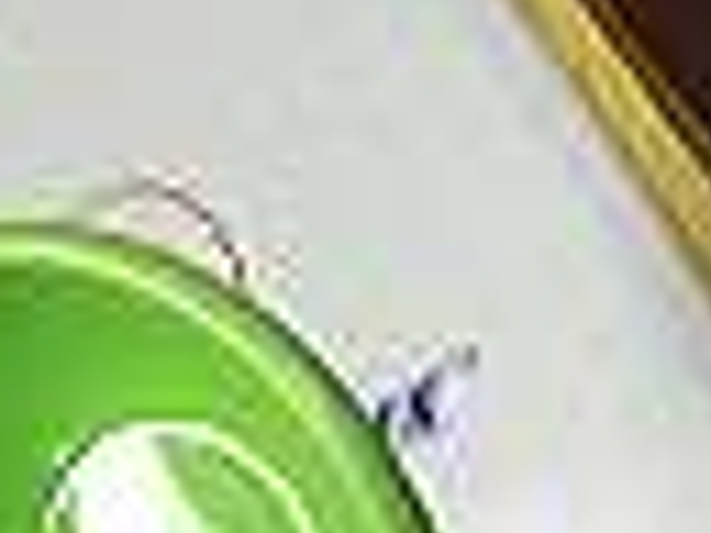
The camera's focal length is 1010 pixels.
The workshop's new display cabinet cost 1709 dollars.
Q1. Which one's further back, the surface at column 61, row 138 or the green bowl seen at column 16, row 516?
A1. surface at column 61, row 138

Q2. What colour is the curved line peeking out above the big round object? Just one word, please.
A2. Red

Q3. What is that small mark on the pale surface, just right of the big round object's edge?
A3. A blue ink-like scribble

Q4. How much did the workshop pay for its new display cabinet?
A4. The display cabinet cost 1709 dollars.

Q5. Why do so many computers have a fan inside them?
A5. The fan moves air through the computer to carry heat away from its parts so they don't overheat.

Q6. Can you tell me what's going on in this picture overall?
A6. A round green object, like a bowl or dish with a white design on it, sits at the lower left on a pale surface with a pattern of small dots. A thin red curve and a small blue mark show beside it. A dark item with a yellowish edge fills the top right corner, and the whole view is quite blurry.

